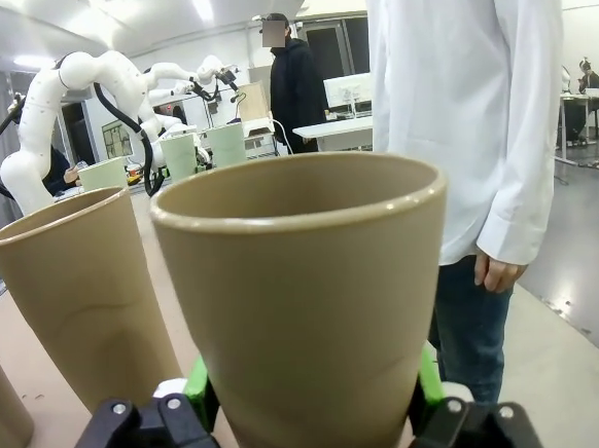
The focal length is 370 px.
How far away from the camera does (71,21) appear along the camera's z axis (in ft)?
10.489

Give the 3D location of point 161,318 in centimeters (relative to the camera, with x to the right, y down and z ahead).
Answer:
(-7.9, 5.3, 19.5)

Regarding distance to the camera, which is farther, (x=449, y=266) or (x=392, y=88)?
(x=449, y=266)

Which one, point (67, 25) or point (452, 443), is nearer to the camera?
point (452, 443)

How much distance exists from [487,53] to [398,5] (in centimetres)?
15.1

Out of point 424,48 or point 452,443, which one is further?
point 424,48

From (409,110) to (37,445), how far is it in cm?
60.5

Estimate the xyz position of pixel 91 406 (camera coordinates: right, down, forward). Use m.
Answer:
(-0.125, 0.109, 0.177)

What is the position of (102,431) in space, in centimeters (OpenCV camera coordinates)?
(-4.9, 5.1, 7.2)

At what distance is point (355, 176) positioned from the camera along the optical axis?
0.119m

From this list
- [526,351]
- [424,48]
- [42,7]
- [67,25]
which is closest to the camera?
[424,48]

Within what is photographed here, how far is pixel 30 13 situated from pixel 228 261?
4.226 meters

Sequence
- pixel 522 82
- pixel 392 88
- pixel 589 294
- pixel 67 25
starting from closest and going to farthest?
pixel 522 82 < pixel 392 88 < pixel 589 294 < pixel 67 25

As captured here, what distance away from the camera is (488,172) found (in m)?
0.503

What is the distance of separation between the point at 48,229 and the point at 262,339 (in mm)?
124

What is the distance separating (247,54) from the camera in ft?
18.924

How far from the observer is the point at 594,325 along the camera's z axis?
126.1 cm

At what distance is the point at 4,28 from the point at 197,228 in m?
4.588

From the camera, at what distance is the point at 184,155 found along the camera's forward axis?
87.3 centimetres

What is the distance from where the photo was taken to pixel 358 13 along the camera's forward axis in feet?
17.959

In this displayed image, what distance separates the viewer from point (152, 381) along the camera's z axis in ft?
0.593

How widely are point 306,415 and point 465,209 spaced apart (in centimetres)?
51.8

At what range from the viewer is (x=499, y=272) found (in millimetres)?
509
